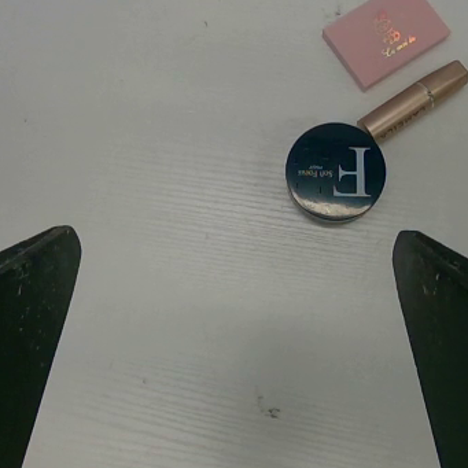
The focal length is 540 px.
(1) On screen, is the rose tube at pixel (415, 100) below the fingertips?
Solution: No
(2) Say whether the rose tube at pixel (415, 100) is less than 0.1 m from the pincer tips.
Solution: No
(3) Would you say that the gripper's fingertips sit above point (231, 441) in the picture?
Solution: Yes
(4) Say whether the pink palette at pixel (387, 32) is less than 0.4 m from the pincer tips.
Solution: Yes
